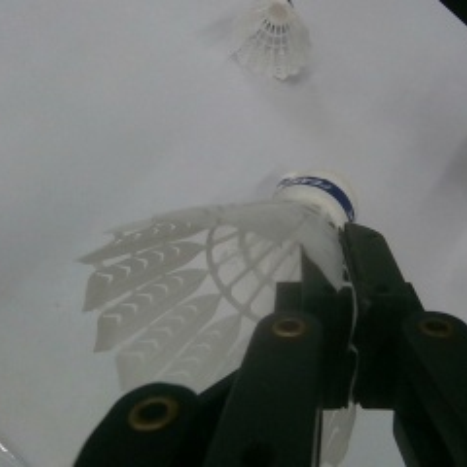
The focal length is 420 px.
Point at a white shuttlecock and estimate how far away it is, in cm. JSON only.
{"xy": [271, 30], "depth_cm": 36.9}
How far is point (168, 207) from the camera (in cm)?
28.6
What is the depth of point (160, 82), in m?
0.32
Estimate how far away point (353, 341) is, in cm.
8.2
